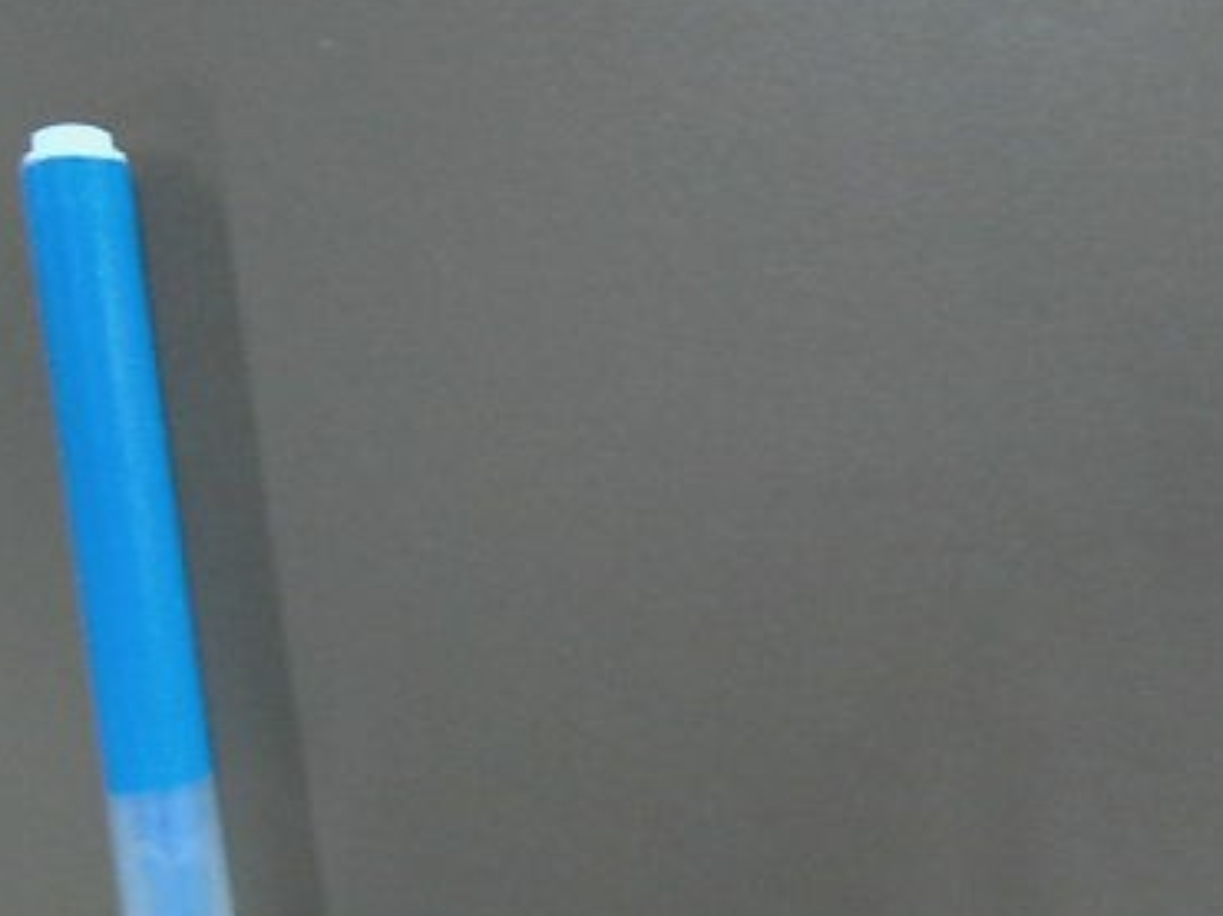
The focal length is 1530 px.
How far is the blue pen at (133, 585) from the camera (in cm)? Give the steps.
Real size ≈ 1.4 cm
Edges: (80, 593), (188, 578)
Size in pixels = √((188 - 80)² + (593 - 578)²) = 109 px
Depth = focal length × real size / size in pixels = 1530 × 1.4 / 109 = 19.7 cm
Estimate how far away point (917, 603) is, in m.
0.208
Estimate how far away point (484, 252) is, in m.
0.217
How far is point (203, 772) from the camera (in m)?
0.207
